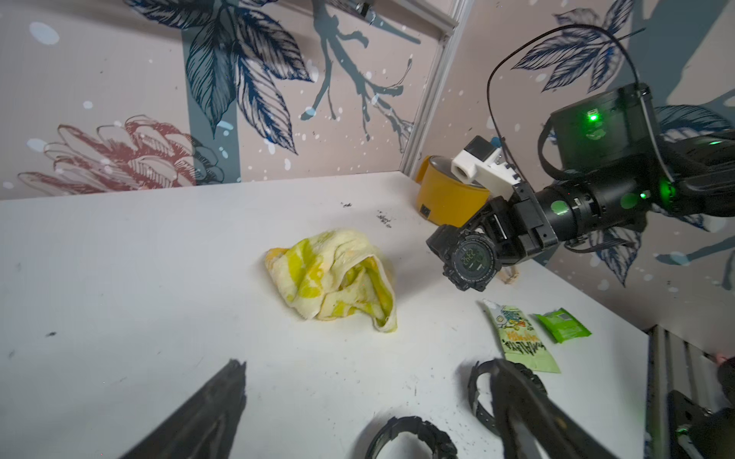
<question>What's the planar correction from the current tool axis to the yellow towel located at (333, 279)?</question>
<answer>0.044 m left and 0.133 m down</answer>
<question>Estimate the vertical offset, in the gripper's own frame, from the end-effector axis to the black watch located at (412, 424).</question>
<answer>0.179 m down</answer>
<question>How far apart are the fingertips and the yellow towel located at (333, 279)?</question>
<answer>approximately 0.260 m</answer>
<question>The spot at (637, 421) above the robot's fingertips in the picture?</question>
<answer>no</answer>
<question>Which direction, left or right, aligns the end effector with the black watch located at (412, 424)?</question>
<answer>right</answer>
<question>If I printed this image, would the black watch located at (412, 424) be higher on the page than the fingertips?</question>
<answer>no</answer>
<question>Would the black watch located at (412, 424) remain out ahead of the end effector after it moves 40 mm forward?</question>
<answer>yes</answer>
